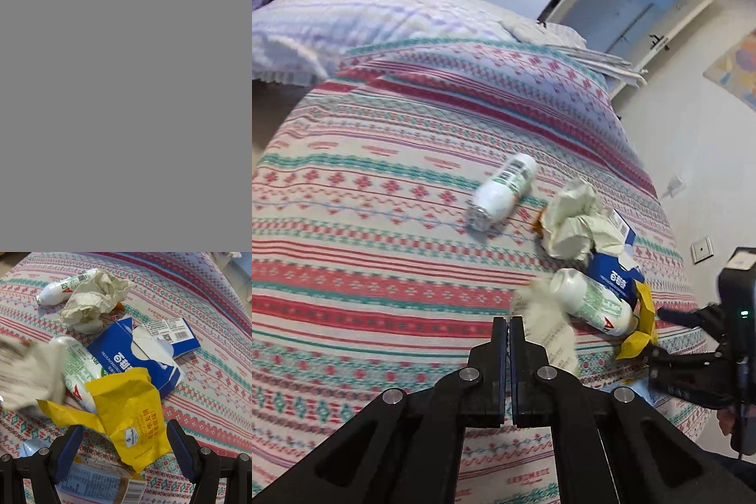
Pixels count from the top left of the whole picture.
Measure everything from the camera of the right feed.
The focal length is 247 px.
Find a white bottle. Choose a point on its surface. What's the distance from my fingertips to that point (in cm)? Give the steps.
Where the fingertips would meet: pixel (508, 325), depth ≈ 13.1 cm
White bottle: pixel (502, 191), depth ≈ 21.9 cm
Forward = object depth - fingertip depth = 21.9 - 13.1 = 8.8 cm
Right of the fingertips ≈ -0.6 cm
Down from the fingertips ≈ -9.8 cm
Total distance = √(forward² + right² + down²) = √(8.8² + (-0.6)² + (-9.8)²) = 13.2 cm
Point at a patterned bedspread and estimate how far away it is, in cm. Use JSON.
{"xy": [356, 239], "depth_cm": 16.9}
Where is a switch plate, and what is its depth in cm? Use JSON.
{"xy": [702, 249], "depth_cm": 70.7}
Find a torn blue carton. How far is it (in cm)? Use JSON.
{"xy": [617, 277], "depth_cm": 23.9}
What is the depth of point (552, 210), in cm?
22.9
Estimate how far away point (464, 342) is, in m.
0.178
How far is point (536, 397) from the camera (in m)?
0.070
